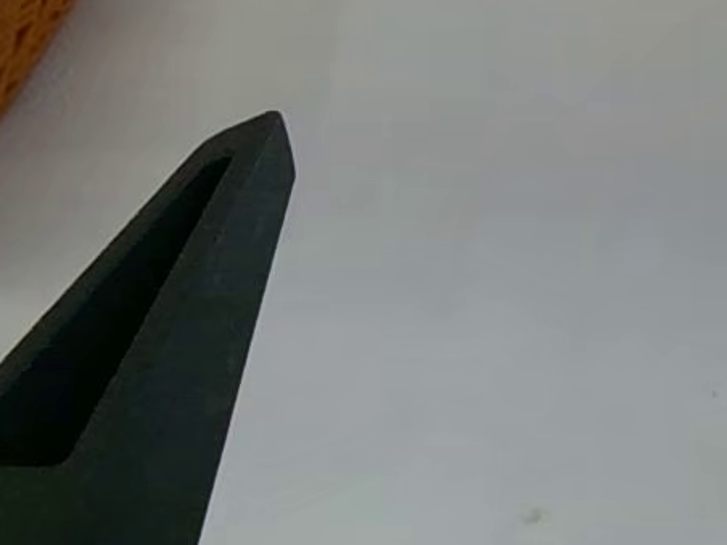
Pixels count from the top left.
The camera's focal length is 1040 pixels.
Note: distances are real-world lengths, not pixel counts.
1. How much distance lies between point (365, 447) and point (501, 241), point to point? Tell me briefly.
Straight-line distance, point (365, 447) to point (501, 241): 8.1 cm.
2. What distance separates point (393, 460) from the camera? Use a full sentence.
The photo places point (393, 460) at a depth of 28.5 cm.
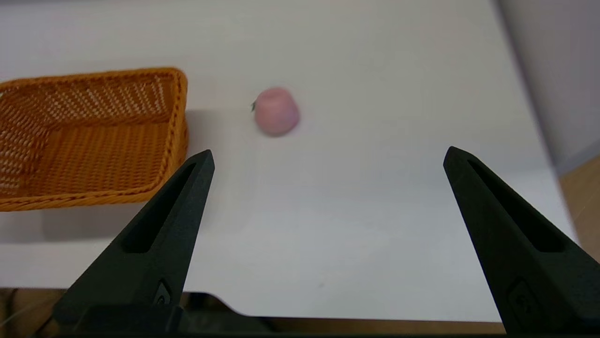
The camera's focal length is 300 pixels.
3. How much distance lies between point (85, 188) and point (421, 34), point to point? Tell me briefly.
Straight-line distance, point (85, 188) to point (421, 34): 57.2 cm.
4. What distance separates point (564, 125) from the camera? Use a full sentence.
The photo places point (564, 125) at a depth of 39.9 cm.
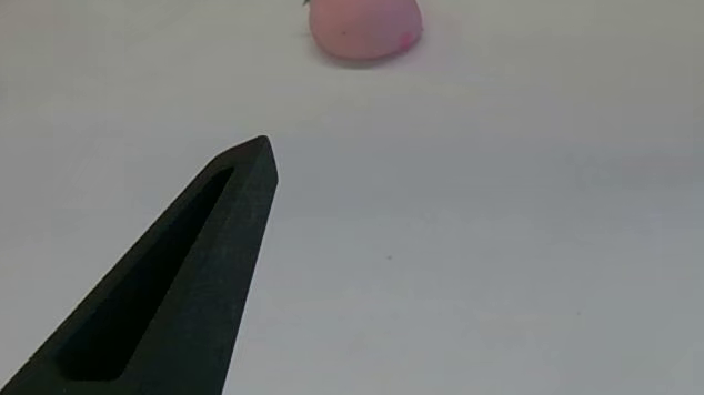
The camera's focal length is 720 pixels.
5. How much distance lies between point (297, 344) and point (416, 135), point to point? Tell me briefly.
Straight-line distance, point (297, 344) to point (416, 135): 13.0 cm.
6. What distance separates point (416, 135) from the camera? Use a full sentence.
The photo places point (416, 135) at a depth of 36.8 cm.
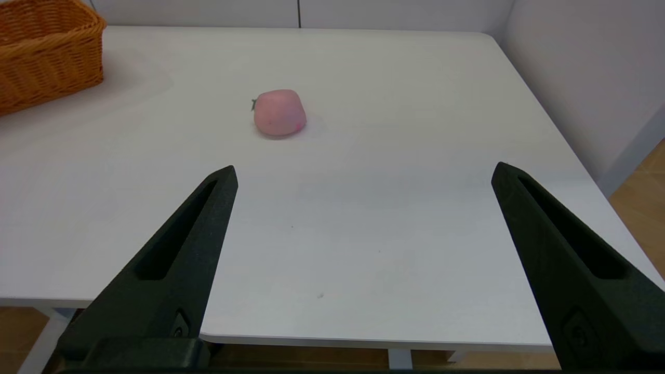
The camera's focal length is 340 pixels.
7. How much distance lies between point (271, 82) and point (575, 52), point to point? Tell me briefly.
Straight-line distance, point (271, 82) to point (575, 52): 42.6 cm.
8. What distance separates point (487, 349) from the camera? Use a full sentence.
The photo places point (487, 349) at a depth of 24.3 cm.
